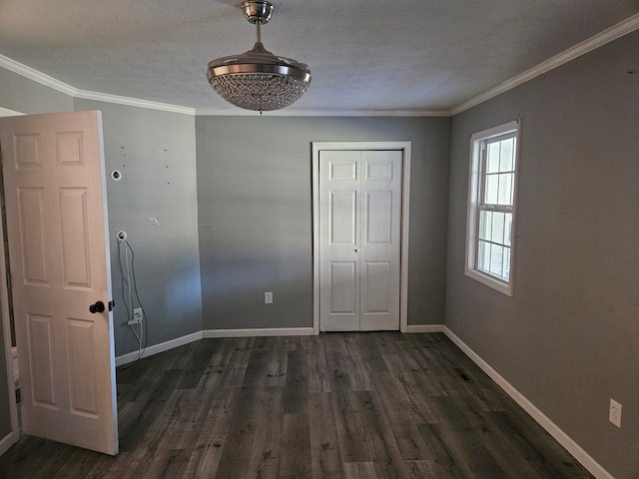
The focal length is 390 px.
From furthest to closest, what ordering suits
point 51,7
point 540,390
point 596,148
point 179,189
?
point 179,189, point 540,390, point 596,148, point 51,7

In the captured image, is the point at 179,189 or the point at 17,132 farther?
the point at 179,189

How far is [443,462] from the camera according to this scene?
2.21 metres

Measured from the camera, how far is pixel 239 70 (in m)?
1.31

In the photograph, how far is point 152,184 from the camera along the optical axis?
3.57m

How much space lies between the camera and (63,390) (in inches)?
90.2

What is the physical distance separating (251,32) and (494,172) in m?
2.32

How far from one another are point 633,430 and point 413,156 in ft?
9.40

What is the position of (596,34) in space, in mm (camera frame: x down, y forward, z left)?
(-1046, 1976, -1413)

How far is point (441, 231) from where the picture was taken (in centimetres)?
415

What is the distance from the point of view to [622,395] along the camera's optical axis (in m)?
1.93

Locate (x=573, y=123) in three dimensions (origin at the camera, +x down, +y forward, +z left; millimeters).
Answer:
(-674, 2246, -1473)

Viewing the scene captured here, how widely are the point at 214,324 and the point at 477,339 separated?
262cm

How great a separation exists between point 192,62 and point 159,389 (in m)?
2.41

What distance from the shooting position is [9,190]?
2256 millimetres

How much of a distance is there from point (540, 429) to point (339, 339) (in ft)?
6.52

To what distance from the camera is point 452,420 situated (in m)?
2.61

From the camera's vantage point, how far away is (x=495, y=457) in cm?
224

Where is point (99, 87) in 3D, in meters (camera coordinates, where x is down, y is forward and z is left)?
(-1.19, 3.03, 1.72)

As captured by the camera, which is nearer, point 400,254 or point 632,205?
point 632,205

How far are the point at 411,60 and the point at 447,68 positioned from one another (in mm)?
324

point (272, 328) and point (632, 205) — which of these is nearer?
point (632, 205)

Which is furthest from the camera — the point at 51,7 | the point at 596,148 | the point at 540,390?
the point at 540,390
